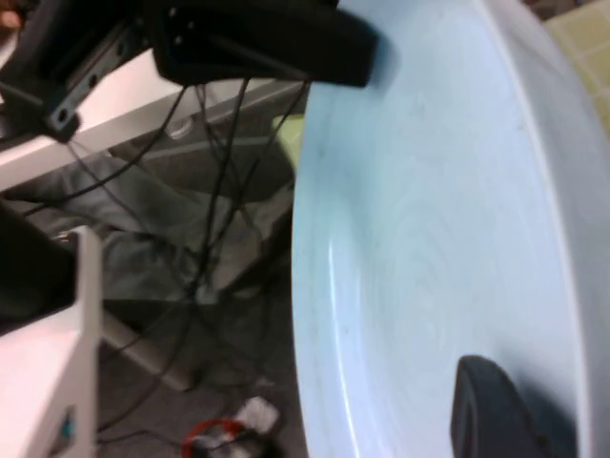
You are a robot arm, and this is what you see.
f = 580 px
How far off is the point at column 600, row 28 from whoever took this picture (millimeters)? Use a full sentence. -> The point at column 600, row 28 is at a depth of 499 mm.
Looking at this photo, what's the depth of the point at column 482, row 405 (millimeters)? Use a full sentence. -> The distance from the camera to the point at column 482, row 405 is 93 mm.
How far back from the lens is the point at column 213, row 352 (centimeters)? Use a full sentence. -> Looking through the camera, the point at column 213, row 352 is about 154.0 cm away.
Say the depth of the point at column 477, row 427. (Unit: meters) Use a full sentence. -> The estimated depth of the point at column 477, row 427 from the camera is 0.087 m.
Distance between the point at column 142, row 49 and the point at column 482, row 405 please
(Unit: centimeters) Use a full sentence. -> The segment joining the point at column 142, row 49 and the point at column 482, row 405 has a length of 16.5 cm.
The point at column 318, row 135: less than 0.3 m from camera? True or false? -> true
